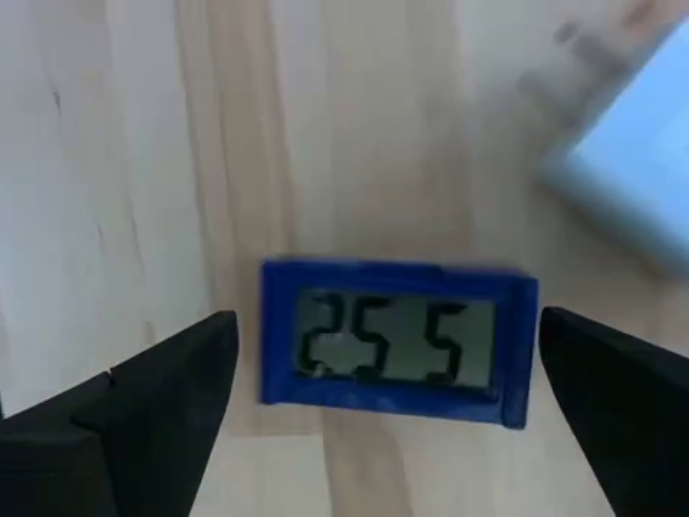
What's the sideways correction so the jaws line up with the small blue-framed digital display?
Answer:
Left: 0.001 meters.
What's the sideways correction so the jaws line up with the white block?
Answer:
Right: 0.051 meters.
